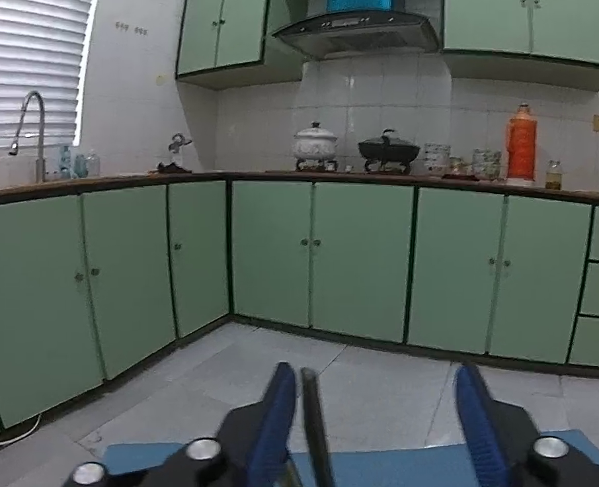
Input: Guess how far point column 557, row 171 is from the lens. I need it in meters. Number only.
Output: 1.39
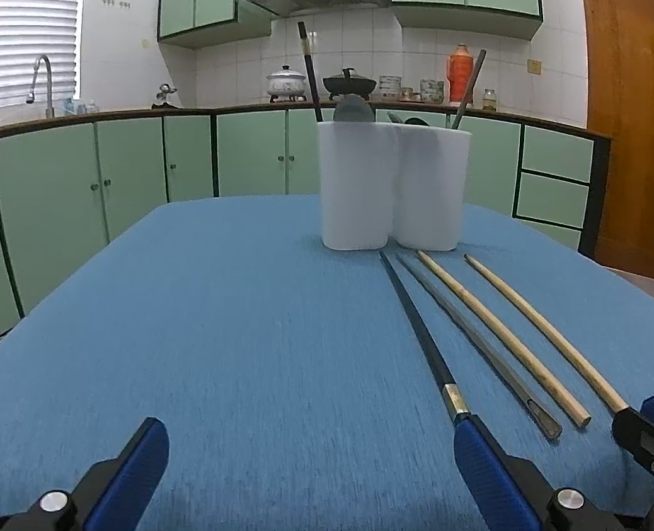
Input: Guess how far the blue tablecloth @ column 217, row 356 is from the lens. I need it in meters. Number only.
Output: 0.20
